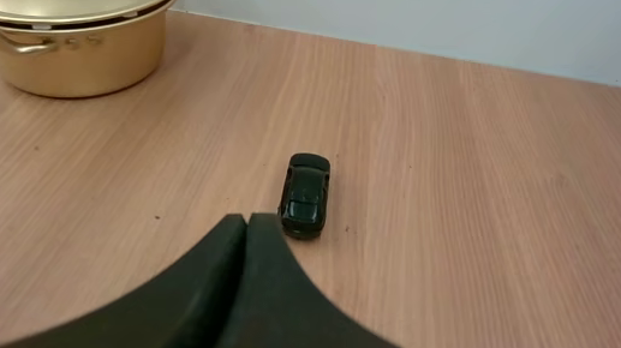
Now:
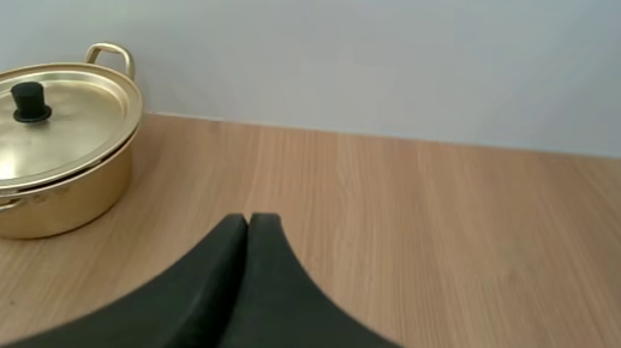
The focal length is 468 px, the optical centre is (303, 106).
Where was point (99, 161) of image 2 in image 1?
[135, 13]
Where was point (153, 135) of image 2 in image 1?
[186, 27]
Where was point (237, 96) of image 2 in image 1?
out of view
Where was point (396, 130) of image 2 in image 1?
[438, 46]
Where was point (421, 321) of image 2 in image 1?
[462, 206]
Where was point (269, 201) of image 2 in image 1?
[303, 92]
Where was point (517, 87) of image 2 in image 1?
[571, 3]
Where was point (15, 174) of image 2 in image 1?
[48, 14]
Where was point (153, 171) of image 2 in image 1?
[184, 57]
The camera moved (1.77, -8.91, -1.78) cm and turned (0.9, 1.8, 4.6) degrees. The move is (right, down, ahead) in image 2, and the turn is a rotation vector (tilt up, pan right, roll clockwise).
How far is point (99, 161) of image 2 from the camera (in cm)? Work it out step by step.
In image 1: (135, 13)
Lens distortion: small
Corrected for the turn = (135, 13) rotated by (-0.9, -1.8, -4.6) degrees = (112, 34)
Parallax in y = 34 - 161 = -127 px
Pixels from centre = 34 - 106 = -72 px
Depth = (focal length · move down - pixels from centre · move ahead) / parallax = (468 · (-8.91) - (-72) · (-1.78)) / (-127) = (-4169.88 - 128.16) / (-127) = -4298.04 / (-127) = 33.8 cm
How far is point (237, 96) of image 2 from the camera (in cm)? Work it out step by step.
In image 1: out of view, so can't triangulate
Estimated depth ≈ 48.8 cm
